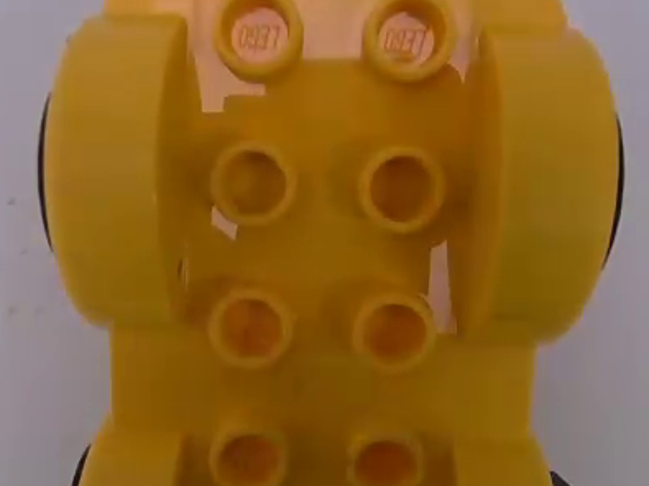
In this photo, of the spot at pixel (2, 286) and the yellow chassis at pixel (327, 266), the one closer to the camera is the yellow chassis at pixel (327, 266).
Between the spot at pixel (186, 343) and the spot at pixel (97, 7), the object deeper in the scene is the spot at pixel (97, 7).
The image puts the spot at pixel (109, 475) at a depth of 6.9 cm.
From where the picture was taken, the spot at pixel (76, 204) is about 6.1 cm away.
distance from the spot at pixel (174, 100) to the yellow chassis at pixel (327, 266) is roughly 2.4 cm
